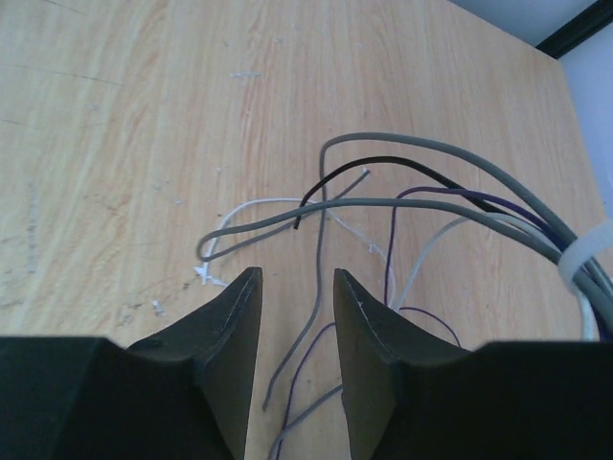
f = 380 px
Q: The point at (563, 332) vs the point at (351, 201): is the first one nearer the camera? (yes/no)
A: no
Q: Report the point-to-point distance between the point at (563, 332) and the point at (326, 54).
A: approximately 36.3 cm
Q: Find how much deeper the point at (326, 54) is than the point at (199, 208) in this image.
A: approximately 10.0 cm
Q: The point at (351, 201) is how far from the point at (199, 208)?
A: approximately 11.7 cm
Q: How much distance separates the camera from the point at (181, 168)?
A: approximately 24.6 cm
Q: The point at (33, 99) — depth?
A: approximately 21.7 cm
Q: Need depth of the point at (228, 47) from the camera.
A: approximately 29.5 cm
